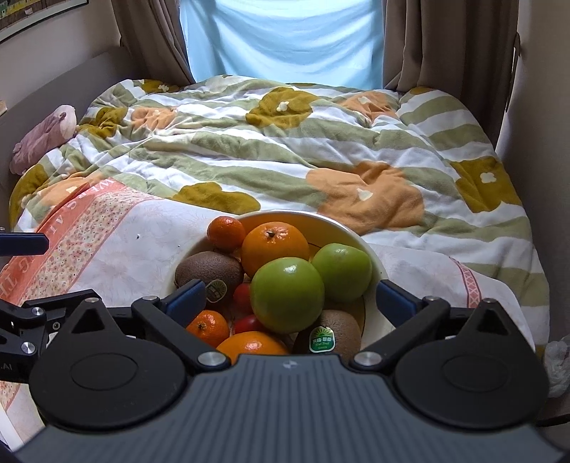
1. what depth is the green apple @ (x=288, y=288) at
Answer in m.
Approx. 0.176 meters
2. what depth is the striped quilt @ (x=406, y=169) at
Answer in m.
Approx. 0.622 meters
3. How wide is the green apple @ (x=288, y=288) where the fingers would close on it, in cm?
Approx. 5.3 centimeters
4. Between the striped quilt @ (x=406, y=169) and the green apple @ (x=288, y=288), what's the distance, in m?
Approx. 0.566 meters
